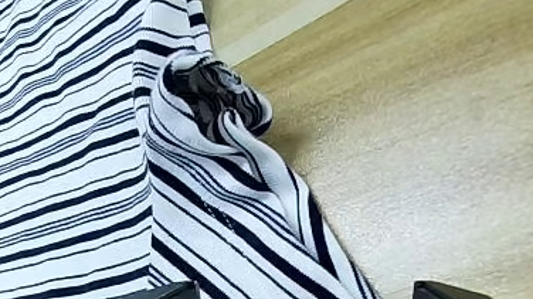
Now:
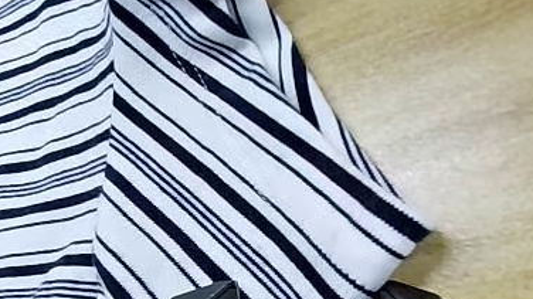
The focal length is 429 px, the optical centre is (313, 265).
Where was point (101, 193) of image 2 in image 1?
out of view
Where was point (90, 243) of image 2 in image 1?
out of view
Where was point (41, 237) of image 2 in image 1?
out of view
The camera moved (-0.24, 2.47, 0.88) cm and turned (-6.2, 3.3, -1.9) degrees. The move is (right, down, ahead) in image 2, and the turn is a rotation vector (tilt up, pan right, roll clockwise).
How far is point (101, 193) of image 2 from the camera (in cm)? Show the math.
Same point in image 1: out of view, so can't triangulate
Depth by eye: about 13.5 cm
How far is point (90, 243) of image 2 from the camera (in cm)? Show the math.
Same point in image 1: out of view, so can't triangulate
Depth by eye: about 13.6 cm
